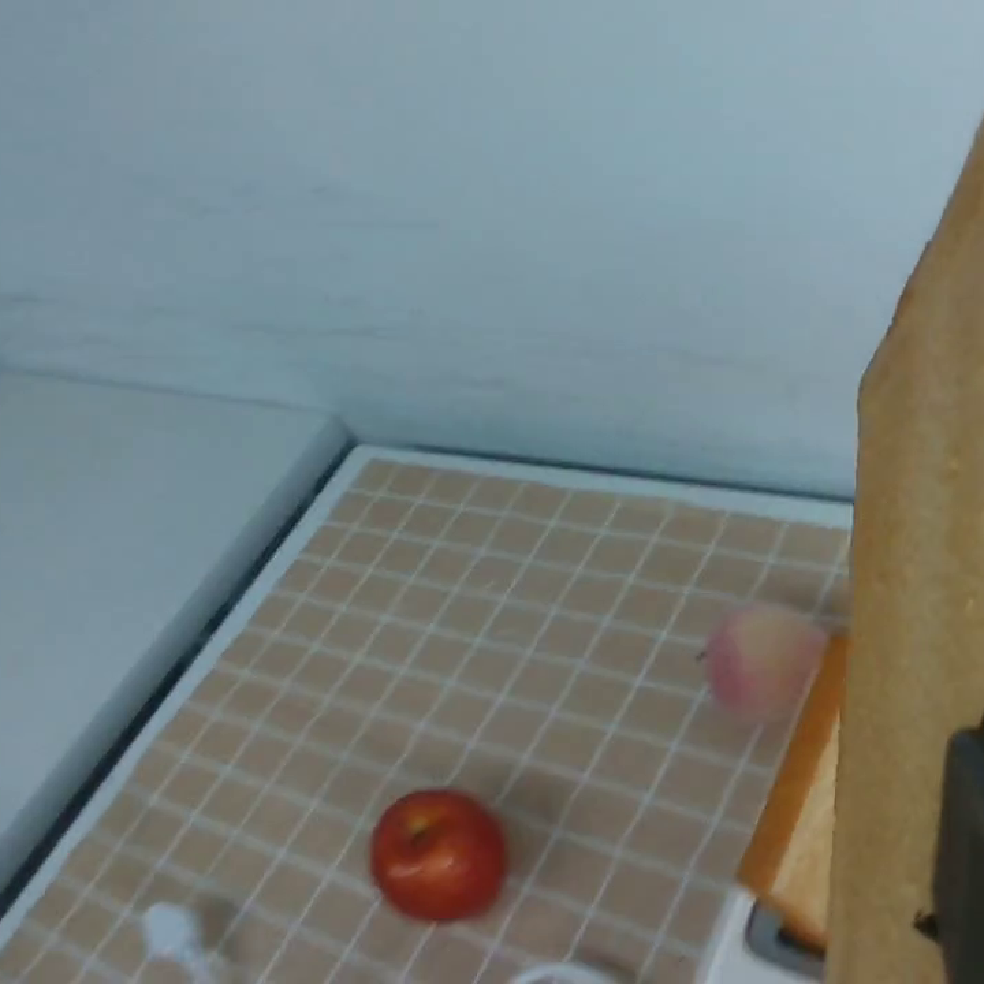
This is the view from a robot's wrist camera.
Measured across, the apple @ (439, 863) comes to 7.7 cm.
